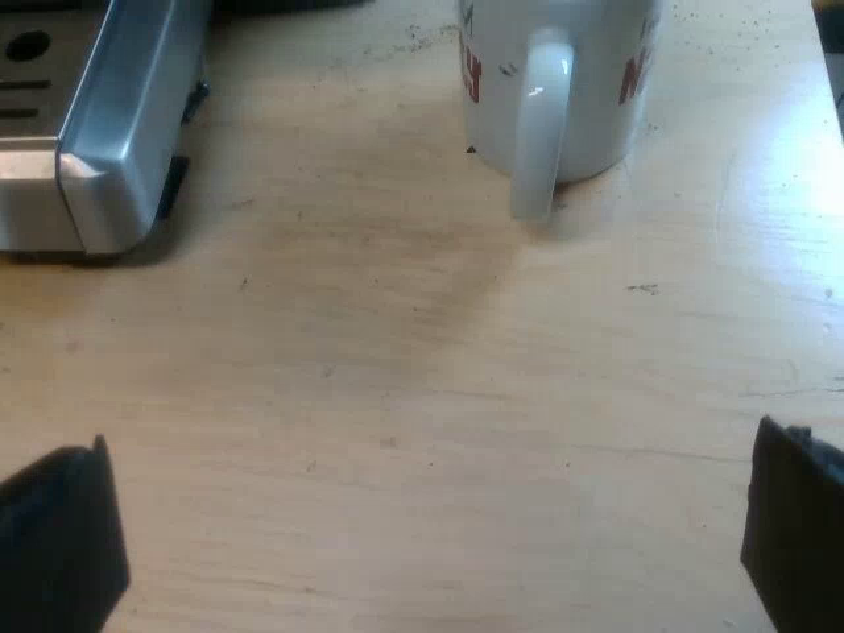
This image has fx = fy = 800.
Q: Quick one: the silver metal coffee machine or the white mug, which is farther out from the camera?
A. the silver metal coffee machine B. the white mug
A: A.
